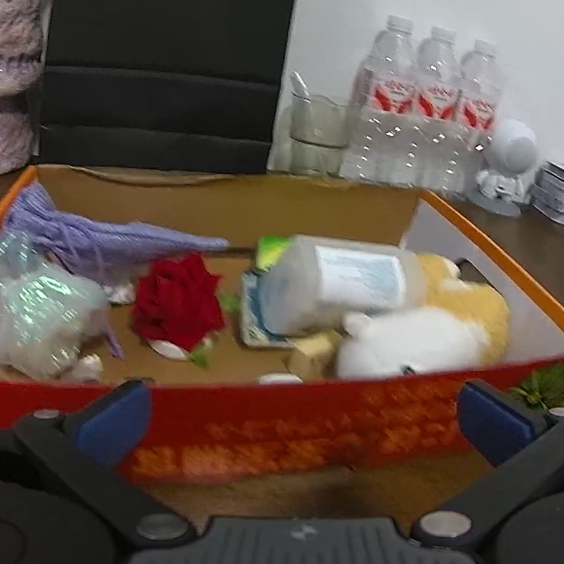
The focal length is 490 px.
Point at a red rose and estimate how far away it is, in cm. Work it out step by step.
Location: (176, 300)
Edge pixels: (172, 260), (180, 347)
Size in the image = √((180 - 172)² + (347 - 260)²) = 87 px
Actual size ≈ 5.0 cm
Depth = focal length · actual size / size in the image = 490 · 5.0 / 87 = 28.2 cm
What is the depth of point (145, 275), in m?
0.278
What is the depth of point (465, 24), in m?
0.581
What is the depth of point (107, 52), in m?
0.428
